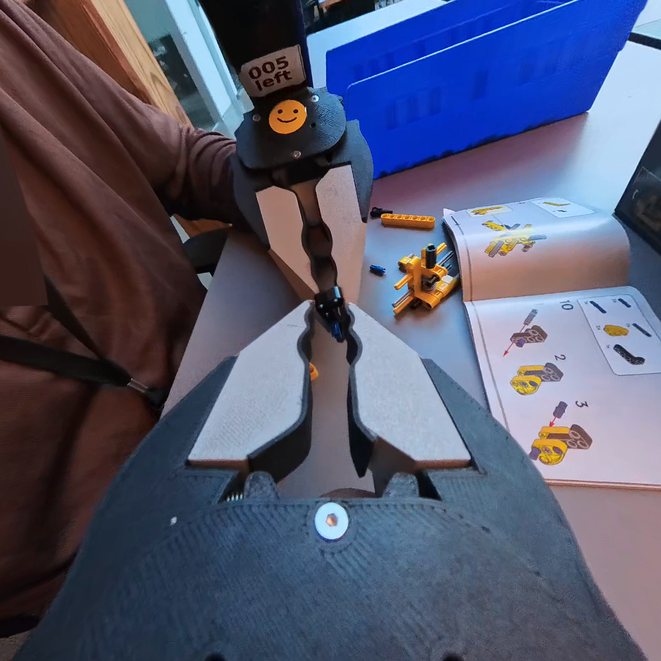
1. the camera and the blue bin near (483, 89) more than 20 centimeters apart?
Yes.
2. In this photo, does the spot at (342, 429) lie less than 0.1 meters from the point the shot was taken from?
No.
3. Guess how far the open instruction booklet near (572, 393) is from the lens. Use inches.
6.2 inches.
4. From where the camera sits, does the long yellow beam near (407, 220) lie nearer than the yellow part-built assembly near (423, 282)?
No.
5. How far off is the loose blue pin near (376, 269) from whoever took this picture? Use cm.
25.2 centimeters.
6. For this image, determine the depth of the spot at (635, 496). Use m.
0.127 meters.
